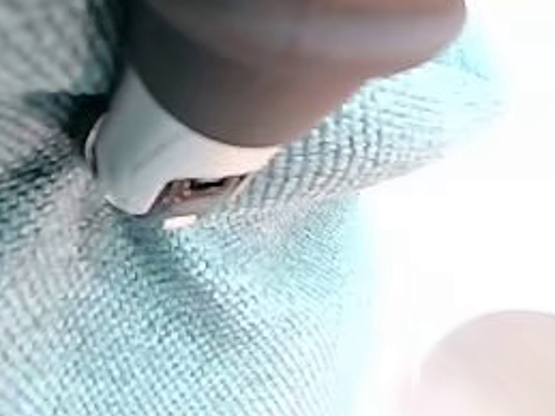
Tell me how far into the scene the point at x=5, y=249 sits, measured from the camera. Report lengths in inches.

3.4 inches

Tell me how far into the scene the point at x=273, y=16 sits, measured from the camera. Report lengths in inches.

2.7 inches

Tell me how far into the scene the point at x=399, y=41 sits, measured from the camera. Report lengths in inches.

3.0 inches

